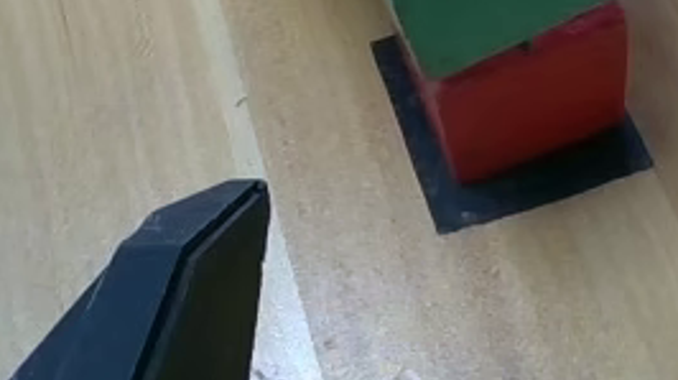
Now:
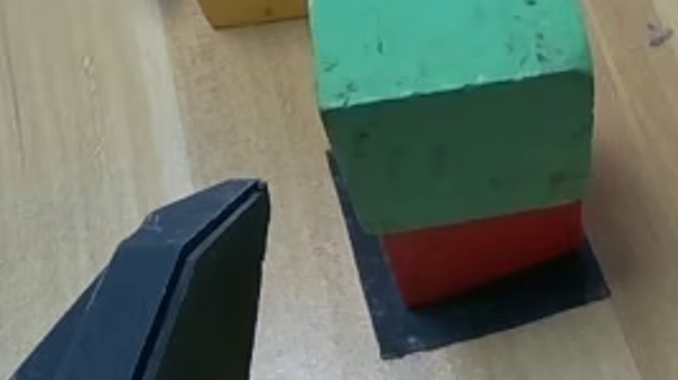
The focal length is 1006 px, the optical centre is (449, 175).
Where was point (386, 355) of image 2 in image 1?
[441, 230]
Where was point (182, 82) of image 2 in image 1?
out of view
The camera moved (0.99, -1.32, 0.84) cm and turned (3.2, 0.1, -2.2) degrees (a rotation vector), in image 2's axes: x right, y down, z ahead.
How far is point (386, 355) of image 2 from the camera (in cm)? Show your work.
Match in image 1: (441, 230)
Lens distortion: small
Without the rotation = (441, 230) rotated by (-3.2, -0.1, 2.2) degrees = (436, 286)
Shift in y = 286 - 355 = -69 px
Pixels from centre = 286 - 175 = 111 px
Depth = (focal length * move down - pixels from centre * move ahead) / shift = (1006 * (-1.32) - 111 * 0.84) / (-69) = (-1327.92 - 93.24) / (-69) = -1421.16 / (-69) = 20.6 cm
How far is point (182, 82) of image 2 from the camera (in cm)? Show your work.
Match in image 1: out of view, so can't triangulate
Estimated depth ~ 24.1 cm
